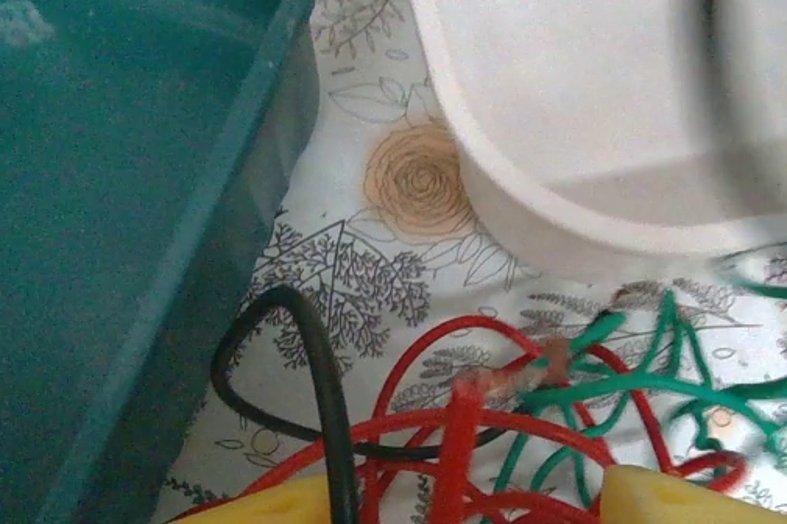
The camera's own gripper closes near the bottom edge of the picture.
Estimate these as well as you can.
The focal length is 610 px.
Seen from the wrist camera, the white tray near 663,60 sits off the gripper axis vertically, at 1.9 in up.
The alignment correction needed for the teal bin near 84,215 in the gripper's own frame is 4.5 in to the left and 0.4 in up.
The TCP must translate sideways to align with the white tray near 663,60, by 2.6 in to the right.
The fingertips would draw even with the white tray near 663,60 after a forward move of 5.8 in.
